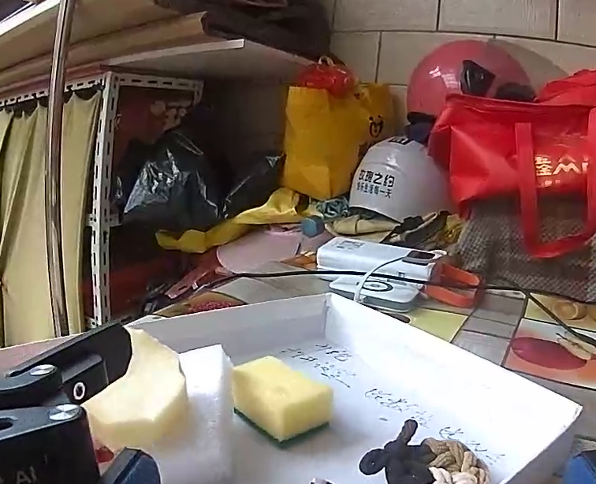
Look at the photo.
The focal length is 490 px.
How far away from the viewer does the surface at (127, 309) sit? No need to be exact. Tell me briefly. From the lens, the surface at (127, 309) is about 112 cm away.
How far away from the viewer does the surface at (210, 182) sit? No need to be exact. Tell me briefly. From the lens, the surface at (210, 182) is about 101 cm away.
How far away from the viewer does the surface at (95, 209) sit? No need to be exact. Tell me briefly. From the lens, the surface at (95, 209) is about 102 cm away.
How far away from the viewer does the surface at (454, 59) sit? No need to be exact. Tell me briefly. From the lens, the surface at (454, 59) is about 82 cm away.
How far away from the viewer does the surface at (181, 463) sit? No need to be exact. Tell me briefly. From the lens, the surface at (181, 463) is about 22 cm away.
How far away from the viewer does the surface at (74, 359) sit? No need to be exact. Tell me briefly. From the lens, the surface at (74, 359) is about 13 cm away.
